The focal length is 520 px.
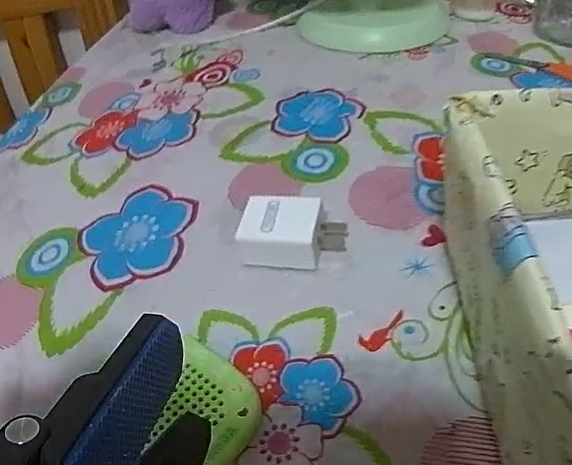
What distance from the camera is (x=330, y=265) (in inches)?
11.82

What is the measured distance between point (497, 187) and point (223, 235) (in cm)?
18.8

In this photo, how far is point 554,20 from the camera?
45.6 cm

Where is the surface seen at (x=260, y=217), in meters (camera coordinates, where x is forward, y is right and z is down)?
(0.302, -0.015, -0.009)

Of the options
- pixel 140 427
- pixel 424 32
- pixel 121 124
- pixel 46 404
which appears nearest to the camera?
pixel 140 427

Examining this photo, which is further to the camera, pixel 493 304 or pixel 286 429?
pixel 286 429

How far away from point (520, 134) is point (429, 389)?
13.7 cm

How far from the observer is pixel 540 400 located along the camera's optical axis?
0.143 meters

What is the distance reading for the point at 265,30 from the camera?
55.8 centimetres

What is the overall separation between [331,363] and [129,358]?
16.7 cm

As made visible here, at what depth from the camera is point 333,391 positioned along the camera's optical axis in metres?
0.242

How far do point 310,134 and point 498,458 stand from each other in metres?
0.275

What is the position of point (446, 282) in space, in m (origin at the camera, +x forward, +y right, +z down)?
(0.278, 0.088, 0.029)

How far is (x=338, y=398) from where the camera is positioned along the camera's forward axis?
0.238 metres

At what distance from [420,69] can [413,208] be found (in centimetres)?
19.5

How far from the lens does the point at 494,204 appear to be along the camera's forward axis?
0.594 feet

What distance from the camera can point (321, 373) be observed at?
0.250 m

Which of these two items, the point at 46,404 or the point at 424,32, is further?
the point at 424,32

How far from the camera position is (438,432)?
217mm

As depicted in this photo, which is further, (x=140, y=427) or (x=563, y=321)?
(x=563, y=321)

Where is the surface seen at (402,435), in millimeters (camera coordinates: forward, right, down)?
(220, 50, 94)

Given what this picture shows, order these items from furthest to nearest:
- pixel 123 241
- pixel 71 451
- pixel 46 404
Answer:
pixel 123 241, pixel 46 404, pixel 71 451

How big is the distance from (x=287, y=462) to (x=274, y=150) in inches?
9.24
